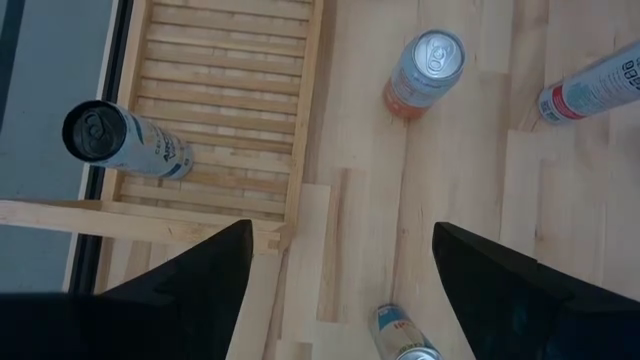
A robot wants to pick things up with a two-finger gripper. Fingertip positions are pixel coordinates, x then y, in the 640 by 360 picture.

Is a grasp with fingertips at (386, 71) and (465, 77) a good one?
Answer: Yes

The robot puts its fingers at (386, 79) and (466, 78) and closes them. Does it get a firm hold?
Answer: Yes

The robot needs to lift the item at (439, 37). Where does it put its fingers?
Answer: [[394, 47], [458, 94]]

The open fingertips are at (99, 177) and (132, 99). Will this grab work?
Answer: Yes

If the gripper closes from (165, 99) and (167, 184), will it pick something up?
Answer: No

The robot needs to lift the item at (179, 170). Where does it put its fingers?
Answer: [[100, 176], [131, 100]]

